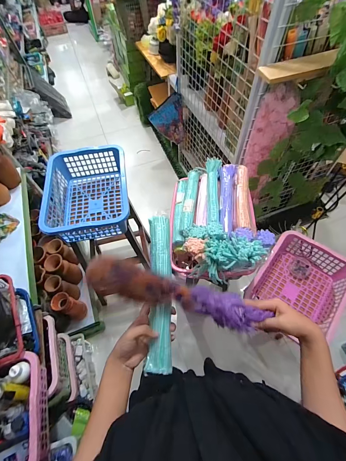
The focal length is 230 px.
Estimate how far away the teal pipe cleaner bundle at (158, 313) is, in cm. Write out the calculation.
Endpoints: (157, 215), (157, 374)
Actual span ≈ 31.7 cm
Apparent span = 374 − 215 = 159 px
Depth = focal length × actual span ÷ apparent span = 230 × 31.7 ÷ 159 = 45.9 cm
